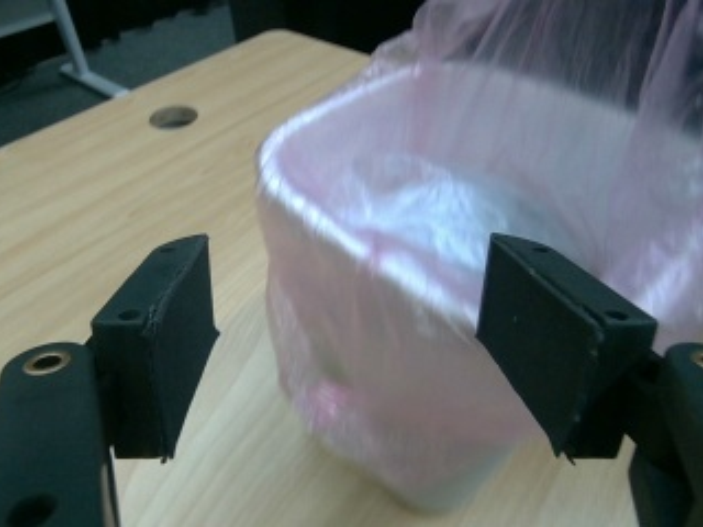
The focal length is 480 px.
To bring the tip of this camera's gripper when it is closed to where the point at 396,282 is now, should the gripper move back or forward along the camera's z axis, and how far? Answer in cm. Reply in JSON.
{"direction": "forward", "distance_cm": 1.8}

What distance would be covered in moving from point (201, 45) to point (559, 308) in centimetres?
250.6

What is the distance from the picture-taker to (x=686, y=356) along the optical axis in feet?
0.228

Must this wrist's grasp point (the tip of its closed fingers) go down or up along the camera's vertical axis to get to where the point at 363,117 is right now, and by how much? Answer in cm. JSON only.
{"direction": "up", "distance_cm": 7.0}

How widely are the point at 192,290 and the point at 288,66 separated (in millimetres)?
540

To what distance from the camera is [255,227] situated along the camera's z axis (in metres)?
0.363

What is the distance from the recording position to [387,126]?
0.707ft

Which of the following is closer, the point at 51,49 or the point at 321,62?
the point at 321,62

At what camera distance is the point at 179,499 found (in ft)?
0.728

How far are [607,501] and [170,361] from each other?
0.243 m

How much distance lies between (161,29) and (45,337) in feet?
8.355

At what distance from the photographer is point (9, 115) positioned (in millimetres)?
1738

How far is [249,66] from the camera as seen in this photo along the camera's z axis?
1.861 ft

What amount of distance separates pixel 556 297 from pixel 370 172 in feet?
0.472

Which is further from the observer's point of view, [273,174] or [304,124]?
[304,124]

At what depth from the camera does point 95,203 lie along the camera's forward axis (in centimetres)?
37.4

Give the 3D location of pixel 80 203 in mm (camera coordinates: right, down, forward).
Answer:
(-224, -50, 373)

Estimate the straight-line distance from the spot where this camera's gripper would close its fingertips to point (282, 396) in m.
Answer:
0.169

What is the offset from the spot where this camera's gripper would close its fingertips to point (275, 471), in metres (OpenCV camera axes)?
(-0.038, 0.096, 0.121)

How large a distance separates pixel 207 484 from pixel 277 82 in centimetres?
44.4

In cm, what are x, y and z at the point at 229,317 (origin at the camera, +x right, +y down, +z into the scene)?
(-7.9, 3.5, 30.1)

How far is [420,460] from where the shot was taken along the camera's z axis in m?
0.197

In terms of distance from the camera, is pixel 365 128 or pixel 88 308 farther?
pixel 88 308

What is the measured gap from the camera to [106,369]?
0.070 m

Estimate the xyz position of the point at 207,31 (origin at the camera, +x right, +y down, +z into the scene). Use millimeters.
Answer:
(-729, -1170, 2341)

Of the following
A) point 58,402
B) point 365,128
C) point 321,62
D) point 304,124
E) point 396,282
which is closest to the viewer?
point 58,402

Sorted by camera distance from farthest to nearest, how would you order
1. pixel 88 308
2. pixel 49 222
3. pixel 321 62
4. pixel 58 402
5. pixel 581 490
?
pixel 321 62
pixel 49 222
pixel 88 308
pixel 581 490
pixel 58 402
